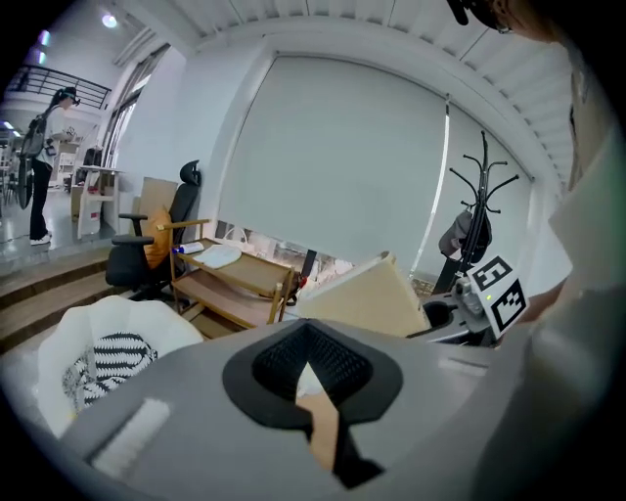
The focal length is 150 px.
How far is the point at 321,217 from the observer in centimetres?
110.4

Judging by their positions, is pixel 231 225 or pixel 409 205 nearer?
pixel 409 205

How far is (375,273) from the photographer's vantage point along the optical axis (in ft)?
0.548

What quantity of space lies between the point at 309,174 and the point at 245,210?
598 millimetres

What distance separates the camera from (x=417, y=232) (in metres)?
1.034

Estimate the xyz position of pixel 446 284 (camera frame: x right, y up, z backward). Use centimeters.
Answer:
(91.7, -24.3, -78.2)

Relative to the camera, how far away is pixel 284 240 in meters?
1.170

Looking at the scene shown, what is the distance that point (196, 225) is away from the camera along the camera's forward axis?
1.010 m

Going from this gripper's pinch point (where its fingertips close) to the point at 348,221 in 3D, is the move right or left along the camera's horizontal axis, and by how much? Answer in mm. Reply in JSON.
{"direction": "right", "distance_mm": 275}

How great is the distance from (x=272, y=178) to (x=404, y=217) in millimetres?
1082

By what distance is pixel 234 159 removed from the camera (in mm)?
1090

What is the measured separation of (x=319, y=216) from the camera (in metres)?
1.104

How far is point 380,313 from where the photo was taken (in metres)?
0.173

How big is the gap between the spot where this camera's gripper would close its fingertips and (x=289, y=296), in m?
0.977

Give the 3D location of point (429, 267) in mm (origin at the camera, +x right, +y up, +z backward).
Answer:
(1018, -164, -1066)

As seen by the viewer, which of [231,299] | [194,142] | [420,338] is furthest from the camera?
[194,142]

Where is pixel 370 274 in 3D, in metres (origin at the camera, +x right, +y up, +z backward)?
(0.070, -0.031, -0.168)

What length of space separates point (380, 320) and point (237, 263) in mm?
749

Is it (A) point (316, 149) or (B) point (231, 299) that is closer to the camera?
(B) point (231, 299)

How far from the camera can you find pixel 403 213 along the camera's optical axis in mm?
1024

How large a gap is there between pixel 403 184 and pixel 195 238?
1.717m

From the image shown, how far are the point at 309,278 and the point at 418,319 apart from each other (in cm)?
92.2

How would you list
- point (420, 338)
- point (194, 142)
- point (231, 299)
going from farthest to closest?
point (194, 142), point (231, 299), point (420, 338)

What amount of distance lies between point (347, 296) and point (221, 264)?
693 mm

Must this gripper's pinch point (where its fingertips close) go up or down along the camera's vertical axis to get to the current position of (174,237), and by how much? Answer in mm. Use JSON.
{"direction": "up", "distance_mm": 126}

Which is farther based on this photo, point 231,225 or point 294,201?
point 231,225

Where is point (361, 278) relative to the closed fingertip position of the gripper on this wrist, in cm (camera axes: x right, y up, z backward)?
(5.2, 1.7, -6.1)
